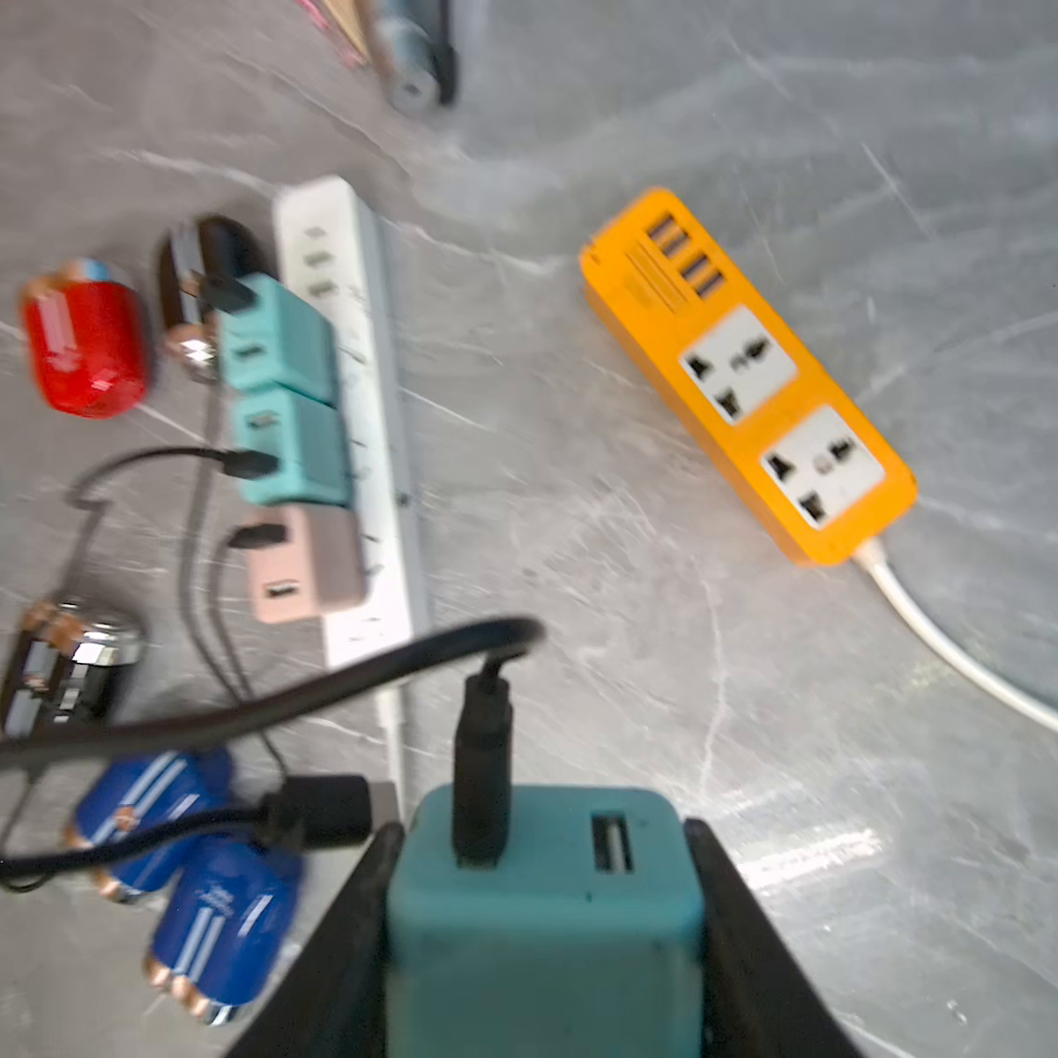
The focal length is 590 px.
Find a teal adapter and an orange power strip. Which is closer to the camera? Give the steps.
Teal adapter: pixel (548, 949), depth ≈ 7.2 cm
Orange power strip: pixel (813, 468), depth ≈ 23.0 cm
Compare the depths: 7.2 < 23.0
Closer to the camera: teal adapter
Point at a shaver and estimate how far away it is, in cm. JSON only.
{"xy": [148, 791], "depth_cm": 26.7}
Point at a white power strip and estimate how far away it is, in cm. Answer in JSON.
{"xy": [325, 222], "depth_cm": 28.1}
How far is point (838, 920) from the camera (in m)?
0.244
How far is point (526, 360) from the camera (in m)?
0.285
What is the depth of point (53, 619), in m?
0.282
